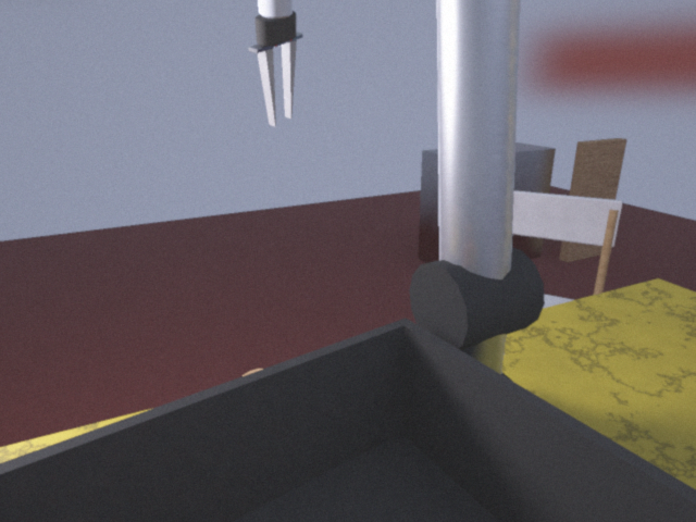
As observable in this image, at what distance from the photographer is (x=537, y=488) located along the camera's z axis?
316 mm

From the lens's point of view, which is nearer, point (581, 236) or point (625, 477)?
point (625, 477)

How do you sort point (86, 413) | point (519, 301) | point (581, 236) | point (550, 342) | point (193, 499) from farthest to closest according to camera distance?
point (86, 413), point (581, 236), point (550, 342), point (519, 301), point (193, 499)

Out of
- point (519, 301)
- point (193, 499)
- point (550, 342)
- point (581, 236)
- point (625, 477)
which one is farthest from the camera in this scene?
point (581, 236)

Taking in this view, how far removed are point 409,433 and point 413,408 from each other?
0.03 m

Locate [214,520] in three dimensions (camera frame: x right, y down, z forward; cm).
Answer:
(-10.0, 19.5, 35.1)

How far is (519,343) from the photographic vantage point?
0.60 metres

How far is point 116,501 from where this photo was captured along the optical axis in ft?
0.99

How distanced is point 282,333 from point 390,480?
2.13m

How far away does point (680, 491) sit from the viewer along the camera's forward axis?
0.24 m

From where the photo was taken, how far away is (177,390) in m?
2.03

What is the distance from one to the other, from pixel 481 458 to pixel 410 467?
75 mm

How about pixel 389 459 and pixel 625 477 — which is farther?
pixel 389 459

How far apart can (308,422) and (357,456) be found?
7.6 centimetres

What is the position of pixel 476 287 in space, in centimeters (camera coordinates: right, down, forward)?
(10.5, 2.2, 38.0)

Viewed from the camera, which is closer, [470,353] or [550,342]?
[470,353]

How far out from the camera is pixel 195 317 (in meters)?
2.67

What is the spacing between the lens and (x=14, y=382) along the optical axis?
6.934 feet

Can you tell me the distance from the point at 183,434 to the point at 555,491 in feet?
0.81

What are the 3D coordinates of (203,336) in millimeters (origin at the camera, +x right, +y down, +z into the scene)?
(-759, 398, 2463)

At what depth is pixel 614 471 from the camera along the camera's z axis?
10.42 inches

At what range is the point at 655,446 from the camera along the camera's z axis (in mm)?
431

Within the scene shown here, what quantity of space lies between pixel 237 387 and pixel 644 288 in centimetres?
69.6
